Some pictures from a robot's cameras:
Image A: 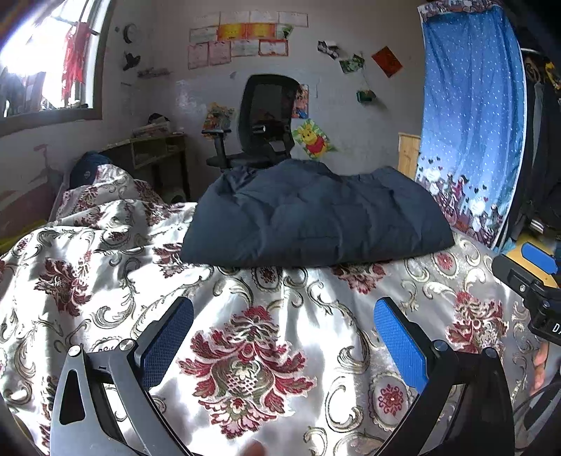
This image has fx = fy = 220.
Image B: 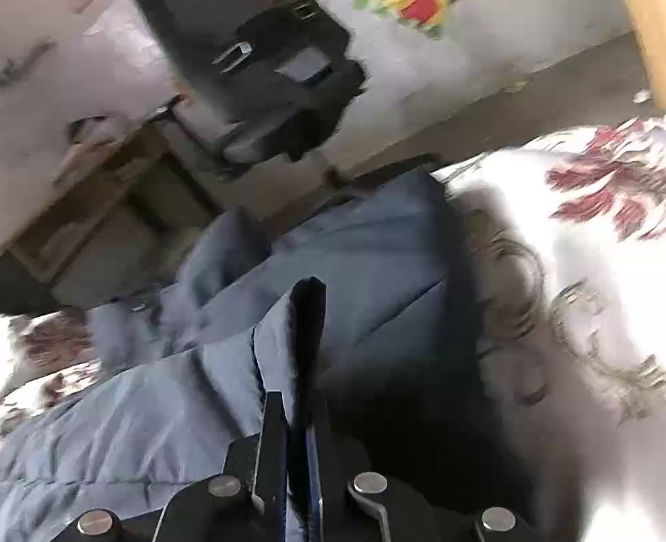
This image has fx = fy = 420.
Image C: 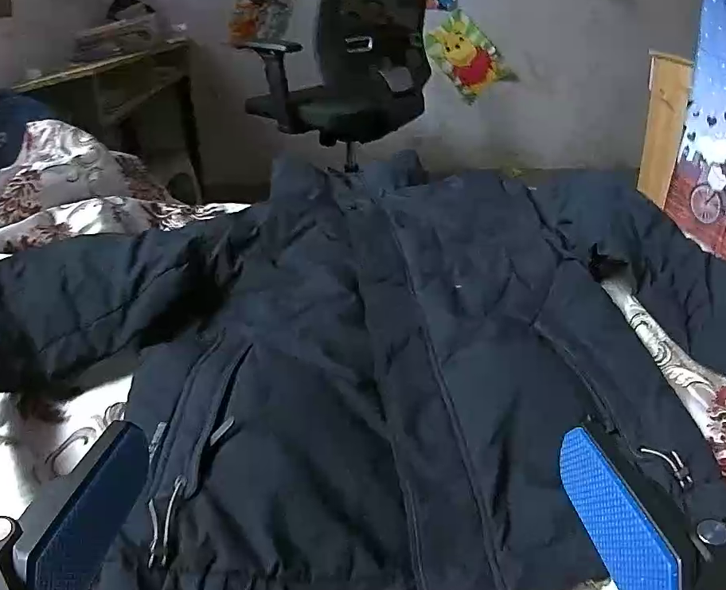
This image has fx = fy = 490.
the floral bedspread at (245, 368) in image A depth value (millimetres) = 216
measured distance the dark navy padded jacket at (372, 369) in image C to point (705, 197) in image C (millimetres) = 1121
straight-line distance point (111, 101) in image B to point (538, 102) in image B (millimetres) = 1782
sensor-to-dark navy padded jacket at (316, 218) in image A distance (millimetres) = 333
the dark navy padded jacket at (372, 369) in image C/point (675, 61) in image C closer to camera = dark navy padded jacket at (372, 369) in image C
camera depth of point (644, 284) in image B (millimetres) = 155
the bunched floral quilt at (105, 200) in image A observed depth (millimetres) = 511
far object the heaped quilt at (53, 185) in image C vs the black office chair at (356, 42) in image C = black office chair
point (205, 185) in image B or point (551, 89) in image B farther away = point (205, 185) in image B
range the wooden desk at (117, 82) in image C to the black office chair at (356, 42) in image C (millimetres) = 658
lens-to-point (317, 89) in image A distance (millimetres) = 1691
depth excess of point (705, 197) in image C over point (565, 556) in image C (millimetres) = 749
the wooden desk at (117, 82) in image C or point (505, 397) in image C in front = point (505, 397) in image C
